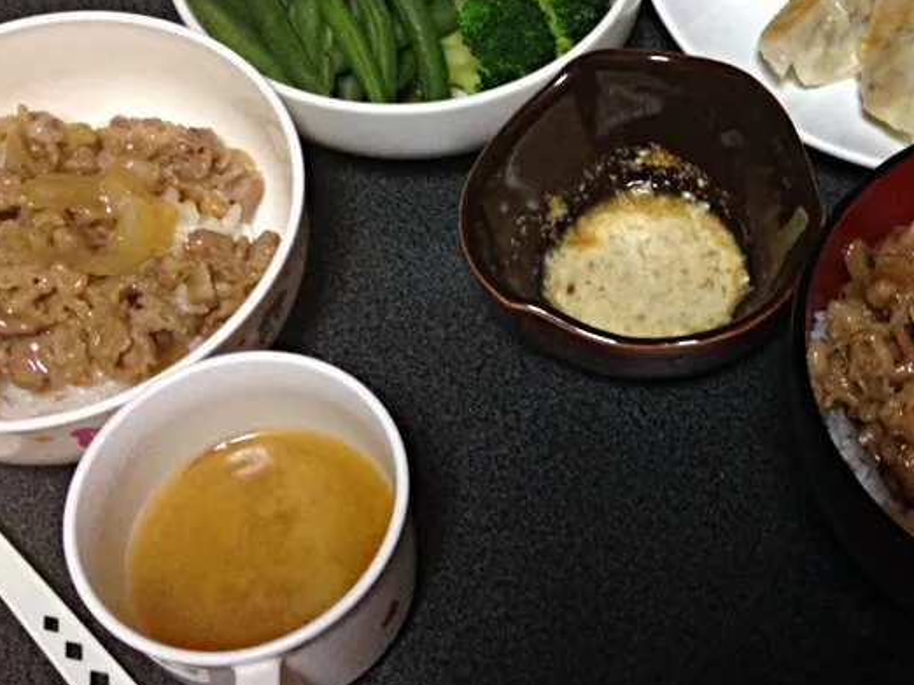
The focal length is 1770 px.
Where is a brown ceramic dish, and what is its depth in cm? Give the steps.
Pixel: (596, 170)
Edges: (459, 219), (813, 174)
Size in pixels = √((813 - 459)² + (219 - 174)²) = 357 px
Physical size ≈ 10.1 cm
Distance = focal length × physical size / size in pixels = 1770 × 10.1 / 357 = 50.1 cm
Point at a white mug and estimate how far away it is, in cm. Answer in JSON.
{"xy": [191, 433], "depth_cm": 45.0}
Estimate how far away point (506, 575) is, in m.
0.481
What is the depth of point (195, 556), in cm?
44.4
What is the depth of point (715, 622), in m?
0.476
